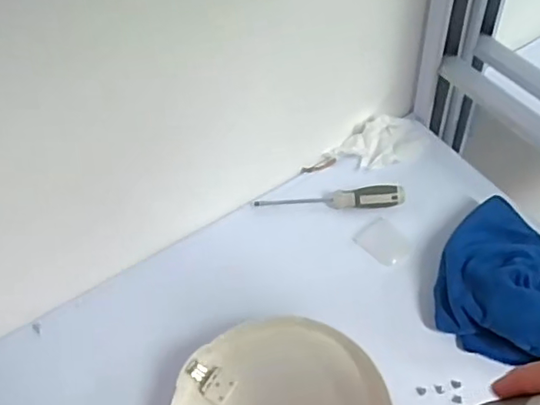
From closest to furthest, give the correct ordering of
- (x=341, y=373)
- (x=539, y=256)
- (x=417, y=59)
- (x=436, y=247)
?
1. (x=341, y=373)
2. (x=539, y=256)
3. (x=436, y=247)
4. (x=417, y=59)

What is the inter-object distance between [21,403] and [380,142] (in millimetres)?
535

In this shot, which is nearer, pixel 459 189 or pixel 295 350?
pixel 295 350

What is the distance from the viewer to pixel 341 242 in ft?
2.300

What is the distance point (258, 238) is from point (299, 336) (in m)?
0.189

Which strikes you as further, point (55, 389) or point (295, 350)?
point (55, 389)

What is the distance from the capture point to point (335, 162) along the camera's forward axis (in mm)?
778

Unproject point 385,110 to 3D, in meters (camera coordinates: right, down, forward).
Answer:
(0.159, -0.127, 0.793)

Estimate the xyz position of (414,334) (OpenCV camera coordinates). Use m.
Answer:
(0.158, 0.145, 0.630)

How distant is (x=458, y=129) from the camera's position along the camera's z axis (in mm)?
880

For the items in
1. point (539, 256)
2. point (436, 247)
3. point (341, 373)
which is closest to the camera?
point (341, 373)

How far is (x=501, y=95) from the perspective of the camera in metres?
0.705

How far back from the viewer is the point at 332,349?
56.2 centimetres

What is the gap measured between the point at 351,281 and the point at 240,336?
0.544 feet

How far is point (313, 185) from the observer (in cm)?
75.6

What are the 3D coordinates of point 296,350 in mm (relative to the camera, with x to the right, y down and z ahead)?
(26, 147, 570)

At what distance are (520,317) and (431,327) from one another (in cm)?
9.4

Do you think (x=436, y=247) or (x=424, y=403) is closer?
(x=424, y=403)

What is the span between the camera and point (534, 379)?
0.946 feet

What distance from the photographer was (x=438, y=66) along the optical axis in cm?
74.3

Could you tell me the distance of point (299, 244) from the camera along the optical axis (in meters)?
0.717

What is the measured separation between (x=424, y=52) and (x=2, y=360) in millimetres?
623

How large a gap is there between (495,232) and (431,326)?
12.8cm
